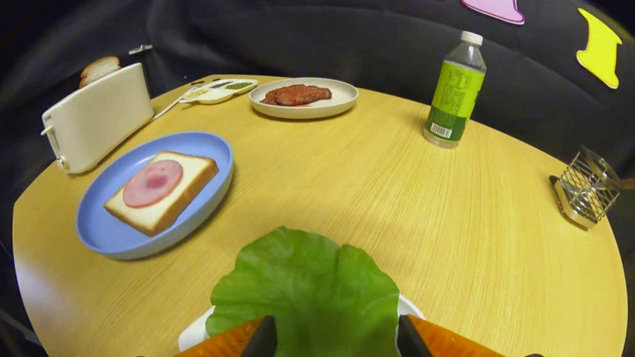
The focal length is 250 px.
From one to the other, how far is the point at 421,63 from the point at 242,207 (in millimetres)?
533

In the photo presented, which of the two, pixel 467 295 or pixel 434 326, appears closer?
pixel 434 326

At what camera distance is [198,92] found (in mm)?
538

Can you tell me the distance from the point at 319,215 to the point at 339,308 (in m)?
0.108

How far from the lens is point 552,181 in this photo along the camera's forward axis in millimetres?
287

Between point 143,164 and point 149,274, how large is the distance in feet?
0.594

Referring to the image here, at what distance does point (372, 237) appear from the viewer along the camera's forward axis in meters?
0.209

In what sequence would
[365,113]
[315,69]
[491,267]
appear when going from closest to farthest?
[491,267]
[365,113]
[315,69]

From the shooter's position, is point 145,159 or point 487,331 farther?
point 145,159

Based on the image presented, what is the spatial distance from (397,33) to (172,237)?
2.025 ft

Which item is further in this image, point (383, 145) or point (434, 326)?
point (383, 145)

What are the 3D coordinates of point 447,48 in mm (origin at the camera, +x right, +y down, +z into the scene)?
(272, -356, 445)

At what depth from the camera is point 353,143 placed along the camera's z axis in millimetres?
339

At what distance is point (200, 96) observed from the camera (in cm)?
50.5

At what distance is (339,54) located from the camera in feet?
1.919

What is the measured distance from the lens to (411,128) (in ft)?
1.280

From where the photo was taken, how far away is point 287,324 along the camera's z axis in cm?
13.1

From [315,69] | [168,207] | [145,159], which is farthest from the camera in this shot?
[315,69]

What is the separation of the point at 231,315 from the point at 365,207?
0.163 m

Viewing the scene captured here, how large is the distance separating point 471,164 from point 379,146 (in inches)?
5.37

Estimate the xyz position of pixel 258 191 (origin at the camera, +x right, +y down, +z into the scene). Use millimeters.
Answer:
(-62, 14, 260)

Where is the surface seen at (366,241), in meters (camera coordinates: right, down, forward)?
(0.042, 0.061, 0.205)

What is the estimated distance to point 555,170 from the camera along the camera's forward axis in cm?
33.1
